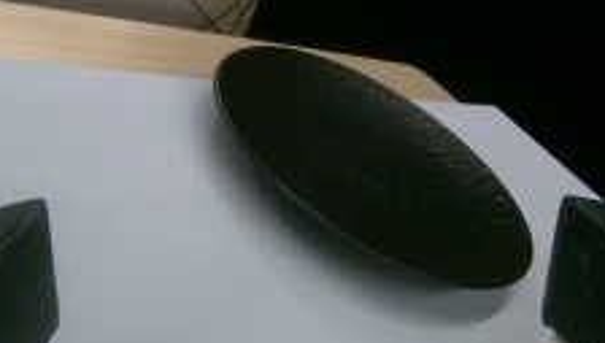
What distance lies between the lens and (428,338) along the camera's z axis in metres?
0.274

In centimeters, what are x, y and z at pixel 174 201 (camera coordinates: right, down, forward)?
(-5.7, 1.3, 25.7)

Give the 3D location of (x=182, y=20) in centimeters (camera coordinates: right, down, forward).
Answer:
(-39.3, -49.1, 189.3)

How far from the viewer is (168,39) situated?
1.410 ft

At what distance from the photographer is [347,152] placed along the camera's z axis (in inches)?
14.23

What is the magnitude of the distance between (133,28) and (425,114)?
0.220 metres

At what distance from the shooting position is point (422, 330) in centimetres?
27.7

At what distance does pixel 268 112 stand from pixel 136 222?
132 millimetres

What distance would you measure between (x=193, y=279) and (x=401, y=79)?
1.410 feet

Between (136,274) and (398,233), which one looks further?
(398,233)

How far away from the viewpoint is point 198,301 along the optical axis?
22.0 centimetres

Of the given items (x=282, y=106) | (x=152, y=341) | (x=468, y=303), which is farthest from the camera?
(x=282, y=106)

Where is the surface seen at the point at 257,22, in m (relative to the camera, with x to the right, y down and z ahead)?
(-0.118, -0.381, 1.515)

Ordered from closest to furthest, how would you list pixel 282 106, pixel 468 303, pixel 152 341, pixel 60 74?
pixel 152 341, pixel 60 74, pixel 468 303, pixel 282 106

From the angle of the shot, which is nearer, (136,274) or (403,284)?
(136,274)

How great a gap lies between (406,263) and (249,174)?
8.9cm

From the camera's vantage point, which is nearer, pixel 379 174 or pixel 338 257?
pixel 338 257

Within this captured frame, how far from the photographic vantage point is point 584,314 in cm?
9.0

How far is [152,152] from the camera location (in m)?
0.274

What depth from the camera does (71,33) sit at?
366 millimetres

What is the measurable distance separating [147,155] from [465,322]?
0.177 metres

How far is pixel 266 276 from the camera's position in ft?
0.819

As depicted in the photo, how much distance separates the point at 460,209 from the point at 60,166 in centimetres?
23.6
